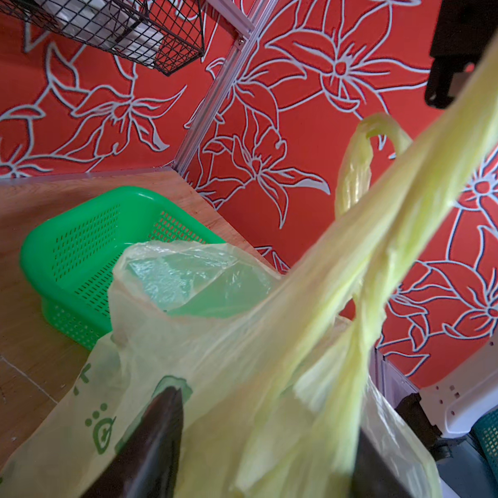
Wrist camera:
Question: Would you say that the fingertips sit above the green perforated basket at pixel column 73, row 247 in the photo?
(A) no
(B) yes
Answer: A

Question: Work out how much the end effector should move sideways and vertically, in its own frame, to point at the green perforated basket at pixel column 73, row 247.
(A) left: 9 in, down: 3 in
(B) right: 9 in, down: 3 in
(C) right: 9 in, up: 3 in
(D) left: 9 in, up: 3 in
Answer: A

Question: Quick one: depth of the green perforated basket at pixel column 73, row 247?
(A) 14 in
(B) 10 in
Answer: A

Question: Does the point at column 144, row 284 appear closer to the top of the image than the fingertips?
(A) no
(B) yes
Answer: B

